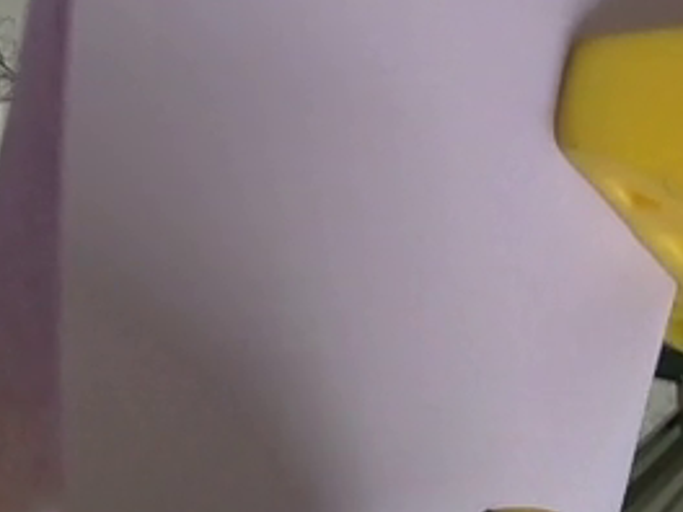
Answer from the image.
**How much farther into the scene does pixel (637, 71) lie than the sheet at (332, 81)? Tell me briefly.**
Something like 1.3 inches.

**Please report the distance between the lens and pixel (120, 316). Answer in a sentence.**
I'd estimate 3.2 inches.

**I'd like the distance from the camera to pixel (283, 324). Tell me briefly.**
3.6 inches, roughly.

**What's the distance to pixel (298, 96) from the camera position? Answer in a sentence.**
The depth is 3.5 inches.

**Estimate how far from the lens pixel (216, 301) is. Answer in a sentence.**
It's roughly 3.4 inches from the lens.

